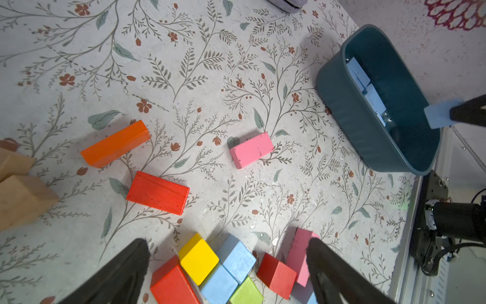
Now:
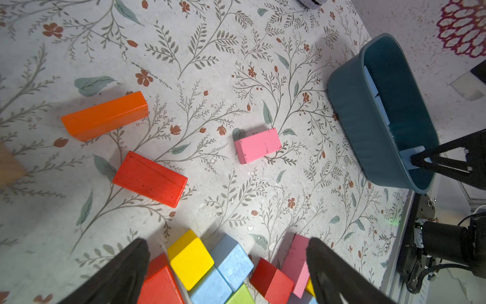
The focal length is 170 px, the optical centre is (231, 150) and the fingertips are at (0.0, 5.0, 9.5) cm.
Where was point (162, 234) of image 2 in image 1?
[173, 239]
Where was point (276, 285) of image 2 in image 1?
[280, 276]
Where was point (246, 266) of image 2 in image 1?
[248, 260]
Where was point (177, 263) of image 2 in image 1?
[186, 263]
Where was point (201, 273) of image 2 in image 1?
[208, 269]
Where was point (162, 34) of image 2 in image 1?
[156, 65]
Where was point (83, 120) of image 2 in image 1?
[98, 151]
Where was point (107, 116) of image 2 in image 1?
[116, 144]
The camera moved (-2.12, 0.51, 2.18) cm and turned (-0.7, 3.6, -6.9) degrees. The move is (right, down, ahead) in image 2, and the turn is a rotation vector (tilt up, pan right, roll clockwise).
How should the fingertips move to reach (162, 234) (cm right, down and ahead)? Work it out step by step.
Match in image 1: (173, 239)
Lens distortion: small
Corrected for the turn = (173, 239) rotated by (0.7, -3.6, 6.9) degrees = (151, 230)
Parallax in x = 151 − 162 = -11 px
Pixels from centre = 151 − 231 = -80 px
Depth = (focal length × move right − pixels from centre × move ahead) ÷ parallax = (170 × (-2.12) − (-80) × 2.18) ÷ (-11) = (-360.4 − (-174.4)) ÷ (-11) = -186 ÷ (-11) = 16.9 cm
Right of the camera ≈ -6.8 cm
Down from the camera ≈ 7.8 cm
Offset = (right, down, depth) − fingertips = (-6.8, 7.8, 16.9) − (0.0, 5.0, 9.5) = (-6.8, 2.8, 7.4) cm
Would closing now pinch that exact spot? no
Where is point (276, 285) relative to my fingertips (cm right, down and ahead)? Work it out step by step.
Match in image 1: (280, 276)
Lens distortion: small
Corrected for the turn = (280, 276) rotated by (0.7, -3.6, 6.9) degrees = (253, 275)
Parallax in x = 253 − 276 = -23 px
Pixels from centre = 253 − 231 = 22 px
Depth = (focal length × move right − pixels from centre × move ahead) ÷ parallax = (170 × (-2.12) − 22 × 2.18) ÷ (-23) = (-360.4 − 47.96) ÷ (-23) = -408.36 ÷ (-23) = 17.8 cm
Right of the camera ≈ 4.8 cm
Down from the camera ≈ 13.3 cm
Offset = (right, down, depth) − fingertips = (4.8, 13.3, 17.8) − (0.0, 5.0, 9.5) = (4.8, 8.3, 8.3) cm
Would closing now pinch that exact spot? no
